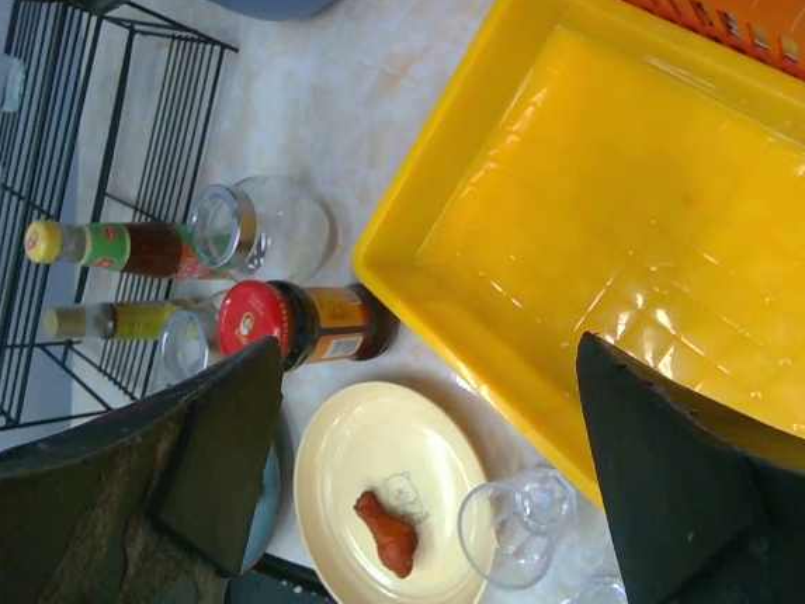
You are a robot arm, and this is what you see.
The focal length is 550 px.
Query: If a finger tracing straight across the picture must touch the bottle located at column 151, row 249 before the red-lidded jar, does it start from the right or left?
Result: left
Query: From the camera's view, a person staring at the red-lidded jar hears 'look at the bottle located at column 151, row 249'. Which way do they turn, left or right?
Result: left
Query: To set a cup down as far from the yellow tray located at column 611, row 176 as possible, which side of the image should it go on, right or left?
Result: left
